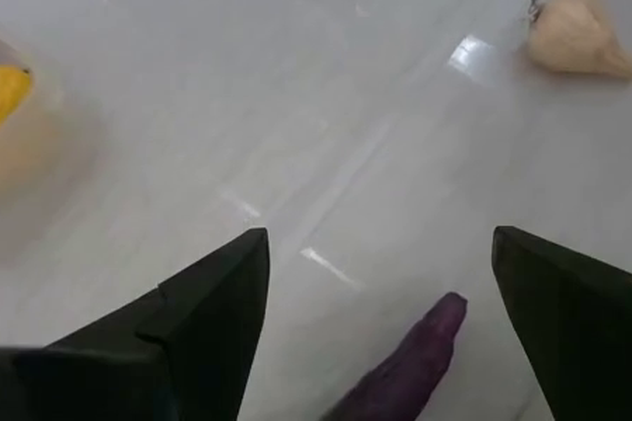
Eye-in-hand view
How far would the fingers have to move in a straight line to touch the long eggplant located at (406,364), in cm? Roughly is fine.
The gap is 12 centimeters.
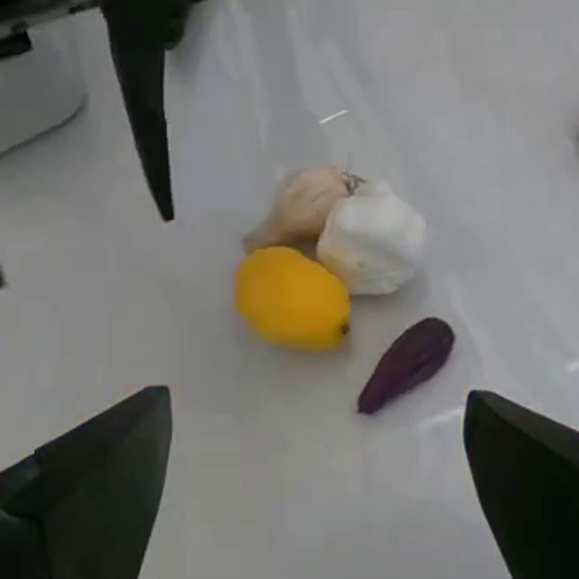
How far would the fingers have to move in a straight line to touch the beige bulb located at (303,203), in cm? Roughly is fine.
The gap is 21 centimeters.
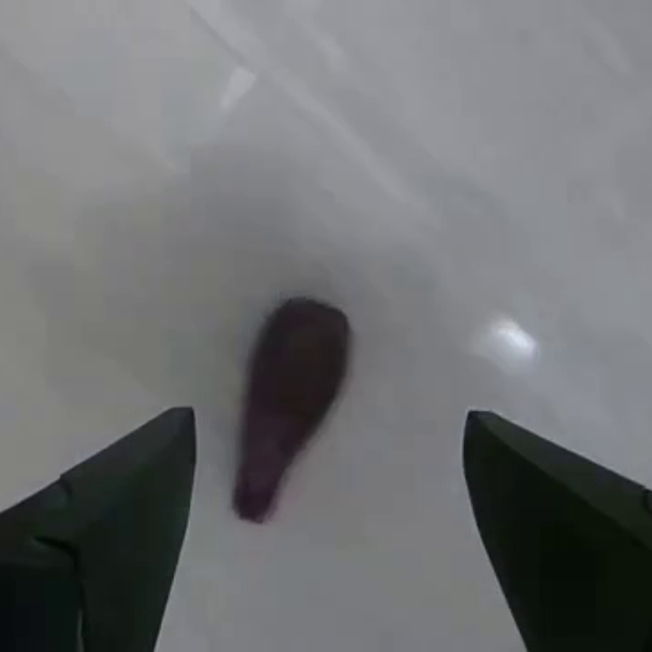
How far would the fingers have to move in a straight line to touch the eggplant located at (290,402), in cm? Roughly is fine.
The gap is 3 centimeters.
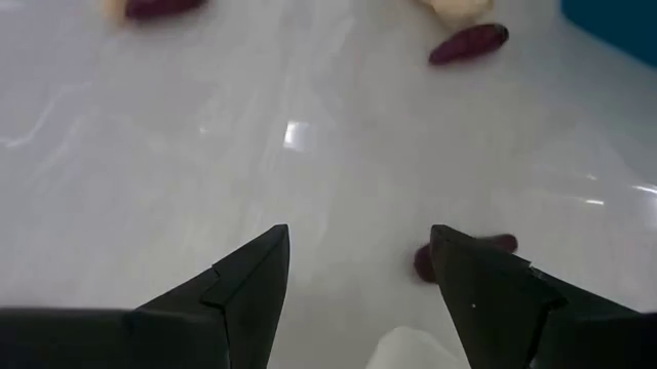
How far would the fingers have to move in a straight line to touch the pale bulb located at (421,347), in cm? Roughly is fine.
The gap is 9 centimeters.
